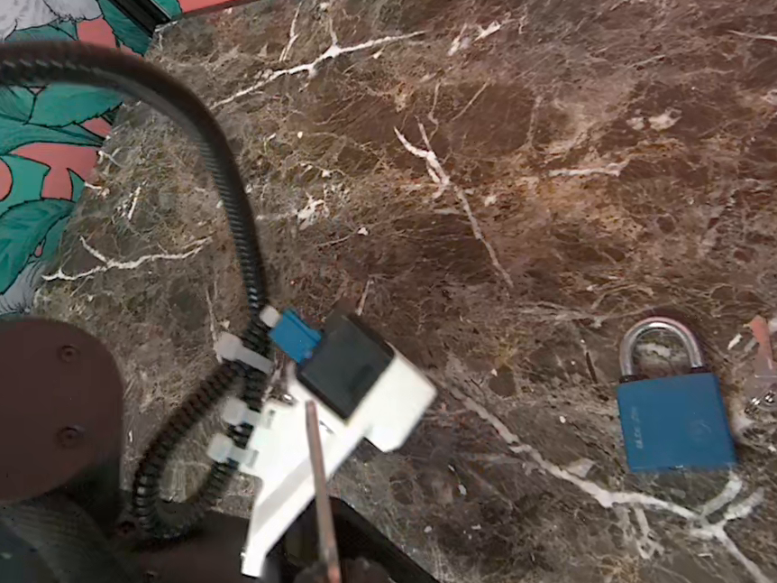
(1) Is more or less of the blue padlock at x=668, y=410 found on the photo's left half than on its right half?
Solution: Less.
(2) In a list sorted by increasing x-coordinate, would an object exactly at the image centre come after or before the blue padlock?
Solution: Before.
